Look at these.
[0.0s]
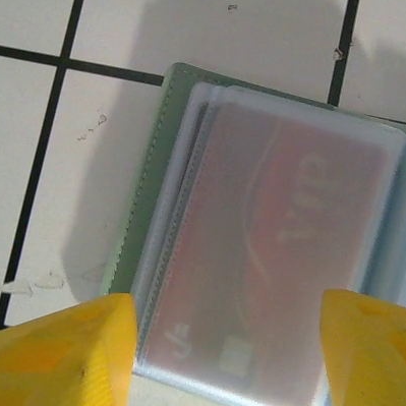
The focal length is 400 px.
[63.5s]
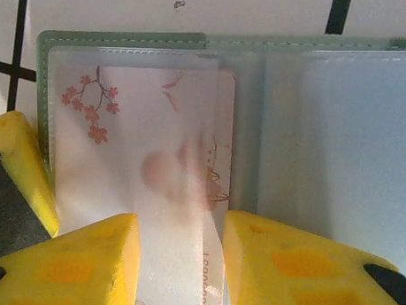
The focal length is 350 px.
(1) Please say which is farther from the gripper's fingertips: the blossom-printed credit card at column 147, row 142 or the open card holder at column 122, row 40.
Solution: the open card holder
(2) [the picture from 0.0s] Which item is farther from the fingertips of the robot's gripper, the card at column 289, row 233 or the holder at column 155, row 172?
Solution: the holder
